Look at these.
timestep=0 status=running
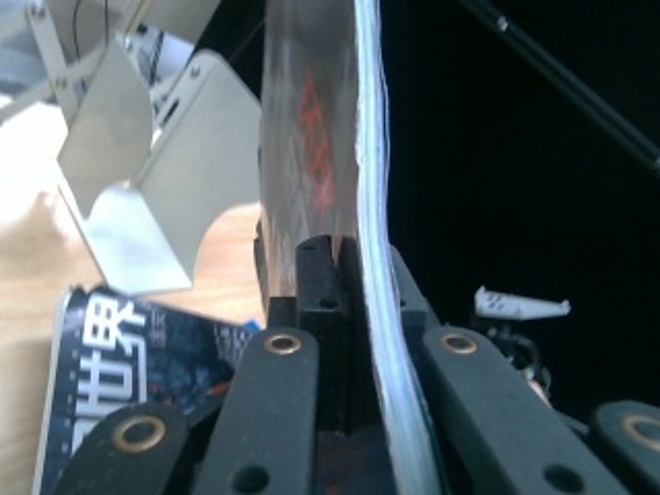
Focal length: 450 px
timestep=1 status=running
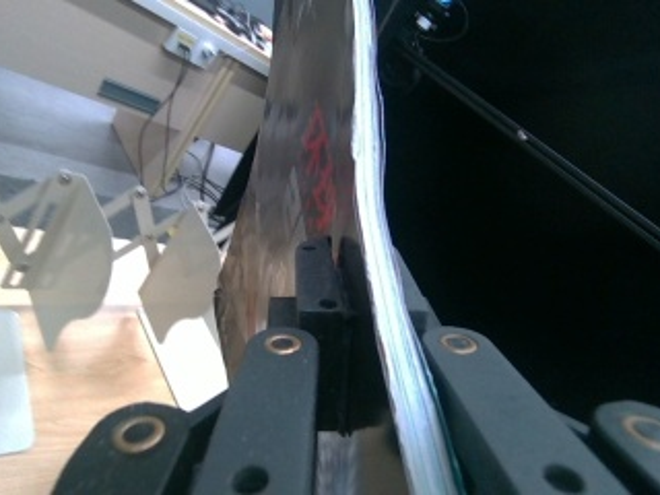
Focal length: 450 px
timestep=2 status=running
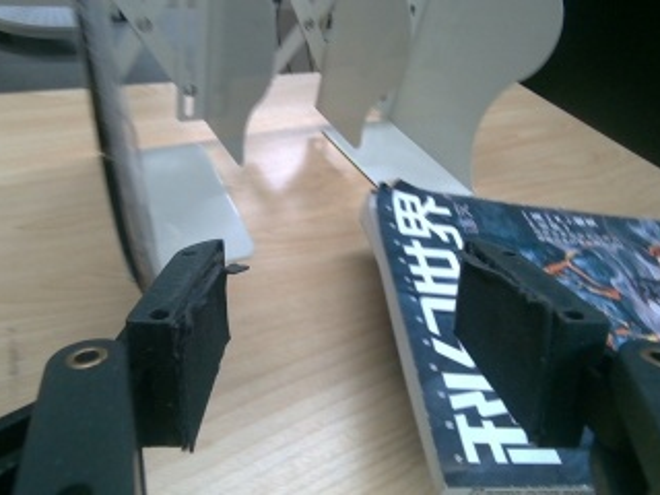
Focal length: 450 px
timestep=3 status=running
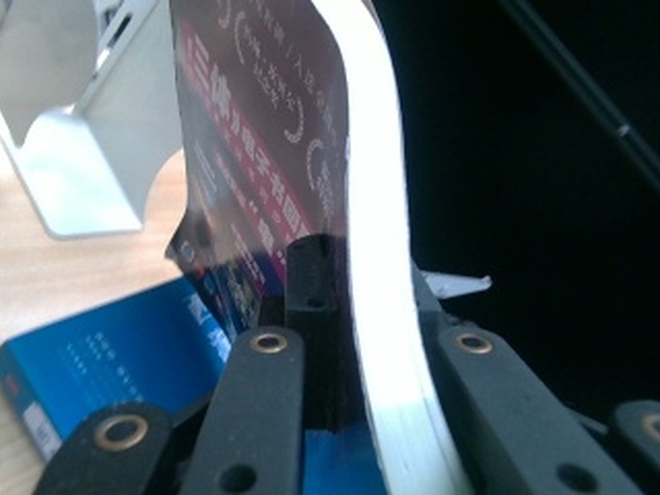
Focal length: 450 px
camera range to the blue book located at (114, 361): 253 mm.
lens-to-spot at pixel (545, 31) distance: 1058 mm.
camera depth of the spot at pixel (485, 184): 1188 mm.
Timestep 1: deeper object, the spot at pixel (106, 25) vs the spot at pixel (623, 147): The spot at pixel (106, 25).
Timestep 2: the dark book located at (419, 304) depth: 233 mm.
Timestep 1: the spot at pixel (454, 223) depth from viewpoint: 1394 mm.
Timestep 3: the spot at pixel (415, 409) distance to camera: 63 mm.
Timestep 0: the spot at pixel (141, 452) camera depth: 51 mm.
